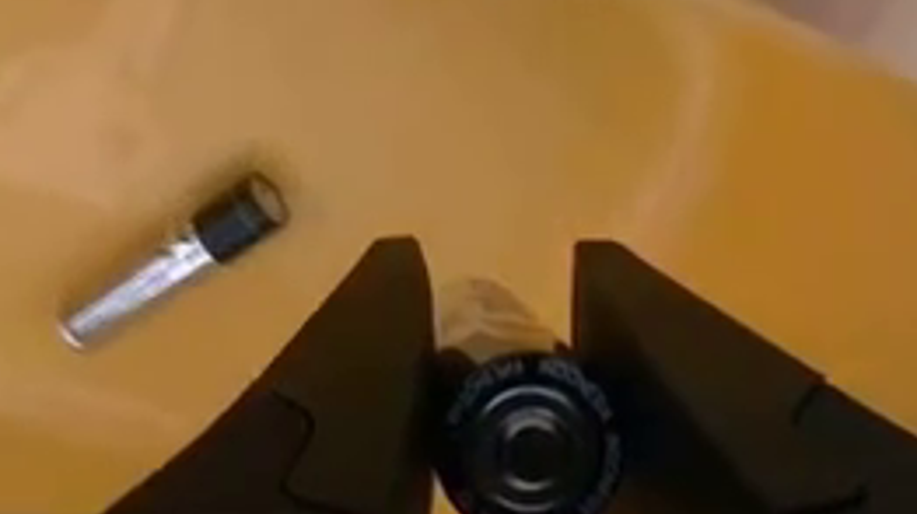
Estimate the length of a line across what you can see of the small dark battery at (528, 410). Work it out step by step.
Physical size ≈ 1.2 cm
Opposite edges: (439, 410), (610, 410)
Size in the image = 610 − 439 = 171 px
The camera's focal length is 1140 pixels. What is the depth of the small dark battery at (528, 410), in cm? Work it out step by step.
Distance from the camera = focal length × physical size / size in the image = 1140 × 1.2 / 171 = 8.0 cm
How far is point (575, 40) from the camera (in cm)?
18.8
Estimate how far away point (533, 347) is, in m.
0.083
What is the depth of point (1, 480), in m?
0.206
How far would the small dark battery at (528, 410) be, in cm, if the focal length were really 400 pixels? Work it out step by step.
Distance from the camera = focal length × physical size / size in the image = 400 × 1.2 / 171 = 2.8 cm
